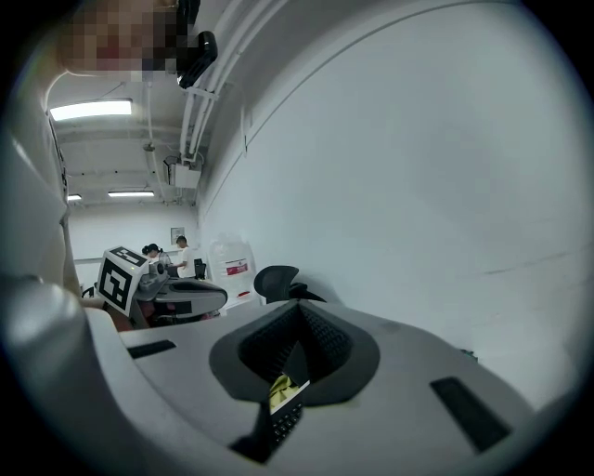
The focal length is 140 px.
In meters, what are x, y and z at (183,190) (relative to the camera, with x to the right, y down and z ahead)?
(-3.642, -1.397, 3.629)

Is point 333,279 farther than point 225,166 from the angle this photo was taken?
No

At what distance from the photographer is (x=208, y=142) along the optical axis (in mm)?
2300

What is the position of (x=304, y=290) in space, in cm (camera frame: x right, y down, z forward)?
(3.3, 27.0, 64.4)

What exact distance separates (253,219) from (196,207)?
5.32m

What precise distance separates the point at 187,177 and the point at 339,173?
3.38 m

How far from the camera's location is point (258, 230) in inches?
40.81

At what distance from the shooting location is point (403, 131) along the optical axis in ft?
1.06

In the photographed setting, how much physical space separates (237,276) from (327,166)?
38.69 inches

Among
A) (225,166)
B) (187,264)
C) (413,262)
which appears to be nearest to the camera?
(413,262)

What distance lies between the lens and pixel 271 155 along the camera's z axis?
2.788 ft

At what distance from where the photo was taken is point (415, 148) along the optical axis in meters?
0.31

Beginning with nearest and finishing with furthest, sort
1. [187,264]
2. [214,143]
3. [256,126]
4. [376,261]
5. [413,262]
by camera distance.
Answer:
[413,262]
[376,261]
[256,126]
[214,143]
[187,264]

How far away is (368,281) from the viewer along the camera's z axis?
46.9 centimetres

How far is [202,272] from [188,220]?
2438 millimetres

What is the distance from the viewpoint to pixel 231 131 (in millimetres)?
1476

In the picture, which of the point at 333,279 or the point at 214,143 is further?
the point at 214,143

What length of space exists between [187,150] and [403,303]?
3.00 m

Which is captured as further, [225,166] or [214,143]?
[214,143]

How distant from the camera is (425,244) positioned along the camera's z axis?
1.072 ft

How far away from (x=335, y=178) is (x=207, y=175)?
331.7 cm

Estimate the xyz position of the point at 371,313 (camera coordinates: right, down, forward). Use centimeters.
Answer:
(28.2, 30.5, 46.0)

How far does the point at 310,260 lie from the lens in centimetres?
67.2
